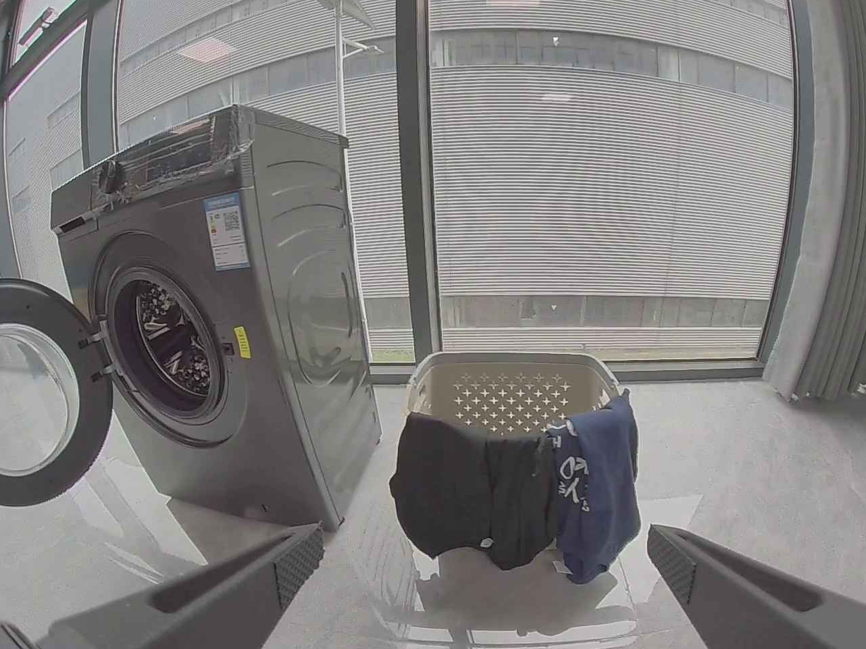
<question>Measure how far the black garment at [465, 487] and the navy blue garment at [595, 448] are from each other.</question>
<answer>21 centimeters</answer>
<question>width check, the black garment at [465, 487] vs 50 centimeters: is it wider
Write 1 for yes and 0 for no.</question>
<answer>0</answer>
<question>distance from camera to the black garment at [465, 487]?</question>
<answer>54 centimeters</answer>
